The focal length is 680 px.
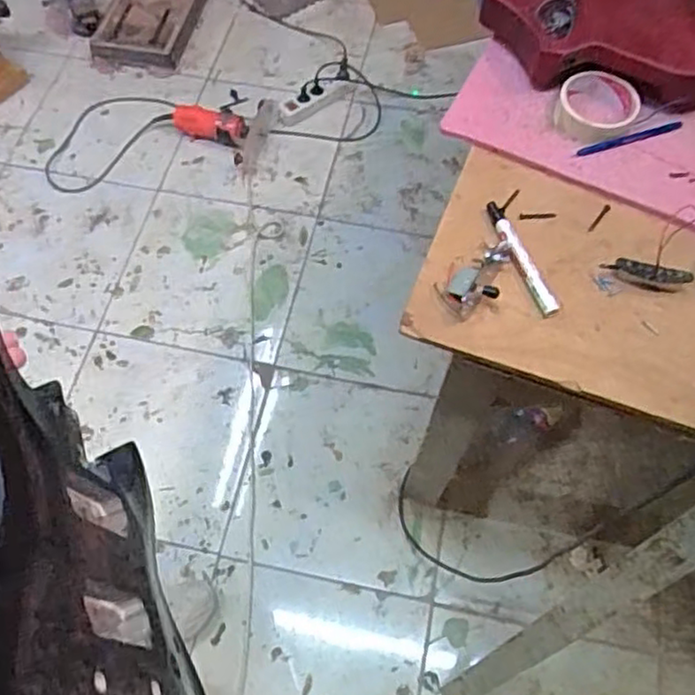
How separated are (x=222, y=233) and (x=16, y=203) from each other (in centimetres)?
49.6

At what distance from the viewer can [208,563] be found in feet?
4.075

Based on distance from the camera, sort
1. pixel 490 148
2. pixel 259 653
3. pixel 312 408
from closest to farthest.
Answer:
pixel 490 148
pixel 259 653
pixel 312 408

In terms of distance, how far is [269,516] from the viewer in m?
1.284

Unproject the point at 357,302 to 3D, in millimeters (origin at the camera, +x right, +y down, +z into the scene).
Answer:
(22, -98, 1485)

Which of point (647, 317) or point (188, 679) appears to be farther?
point (647, 317)

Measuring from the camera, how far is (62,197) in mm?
1620

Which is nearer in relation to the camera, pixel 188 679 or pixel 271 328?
pixel 188 679

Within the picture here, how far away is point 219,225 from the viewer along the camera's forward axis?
1572 millimetres

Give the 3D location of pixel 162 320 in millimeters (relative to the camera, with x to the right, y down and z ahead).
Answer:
(-402, -58, 1473)

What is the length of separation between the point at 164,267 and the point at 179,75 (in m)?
0.599

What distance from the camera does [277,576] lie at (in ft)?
4.057

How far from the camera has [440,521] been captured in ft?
4.176

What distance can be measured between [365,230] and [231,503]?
68.9 centimetres

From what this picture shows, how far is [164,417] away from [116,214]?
0.533m

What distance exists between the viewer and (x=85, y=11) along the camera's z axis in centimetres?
182.9

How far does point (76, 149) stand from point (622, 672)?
5.322 ft

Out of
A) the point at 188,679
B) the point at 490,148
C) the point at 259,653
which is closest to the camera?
the point at 188,679

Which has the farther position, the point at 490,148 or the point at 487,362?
the point at 490,148

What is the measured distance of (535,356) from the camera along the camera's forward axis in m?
0.652

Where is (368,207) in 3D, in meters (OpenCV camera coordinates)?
(0.049, -0.330, 1.601)

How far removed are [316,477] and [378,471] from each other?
0.123 meters

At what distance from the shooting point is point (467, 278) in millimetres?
681
